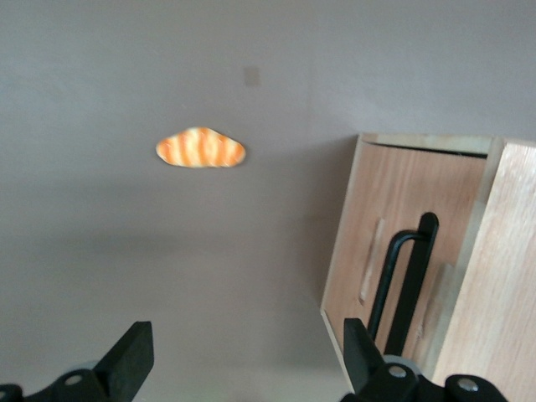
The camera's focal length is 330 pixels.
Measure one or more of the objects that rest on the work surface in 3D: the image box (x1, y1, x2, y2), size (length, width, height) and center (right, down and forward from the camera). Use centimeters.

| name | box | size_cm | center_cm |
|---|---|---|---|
| orange striped bread | [156, 127, 245, 168] | [13.4, 5.9, 3.6] | [-10.6, -8.6, 52.3] |

